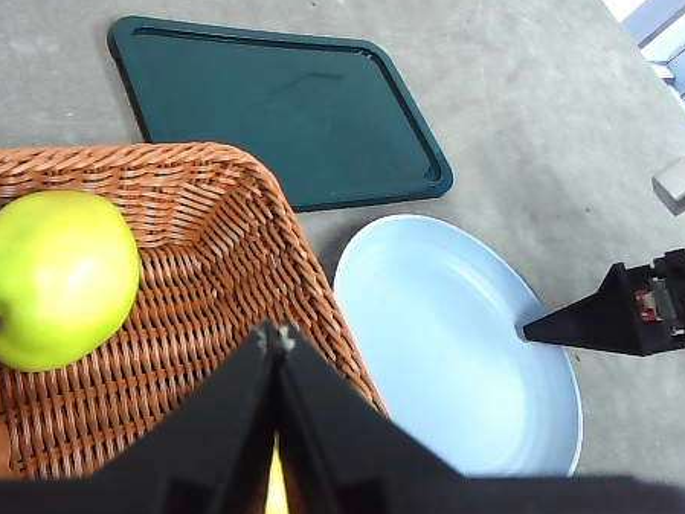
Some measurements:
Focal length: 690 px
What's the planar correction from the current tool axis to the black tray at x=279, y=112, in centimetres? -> right: 0.3 centimetres, down: 4.7 centimetres
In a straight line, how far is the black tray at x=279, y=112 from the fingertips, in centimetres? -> 40.5 centimetres
